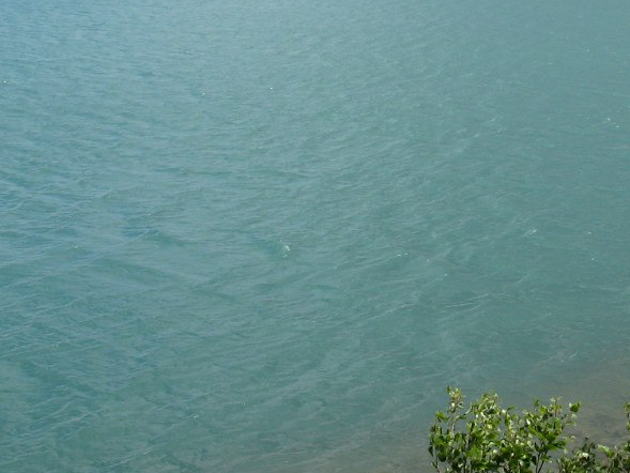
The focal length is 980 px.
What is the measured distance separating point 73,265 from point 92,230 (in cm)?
252

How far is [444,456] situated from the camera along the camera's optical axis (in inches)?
244

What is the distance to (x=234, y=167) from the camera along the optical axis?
31163 millimetres

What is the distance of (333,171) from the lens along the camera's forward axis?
3029 cm

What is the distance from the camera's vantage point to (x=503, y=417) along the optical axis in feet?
21.0

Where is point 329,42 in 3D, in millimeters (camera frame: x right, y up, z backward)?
(992, 12326, -62317)

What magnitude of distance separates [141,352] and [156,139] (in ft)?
58.6

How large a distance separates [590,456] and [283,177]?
23743 mm

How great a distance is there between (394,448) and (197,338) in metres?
5.68

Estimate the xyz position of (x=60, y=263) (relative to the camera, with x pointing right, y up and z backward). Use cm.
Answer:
(-562, -59, -2304)

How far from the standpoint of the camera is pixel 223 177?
30.1 meters

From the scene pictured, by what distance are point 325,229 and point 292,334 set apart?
6.19 m

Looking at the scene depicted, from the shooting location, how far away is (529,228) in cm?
2413

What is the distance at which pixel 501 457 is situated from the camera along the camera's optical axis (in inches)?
237

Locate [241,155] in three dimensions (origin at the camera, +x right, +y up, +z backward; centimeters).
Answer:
(-236, 266, -3271)

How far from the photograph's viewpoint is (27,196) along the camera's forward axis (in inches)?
1118

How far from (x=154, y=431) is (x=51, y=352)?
145 inches

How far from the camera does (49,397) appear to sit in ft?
56.1
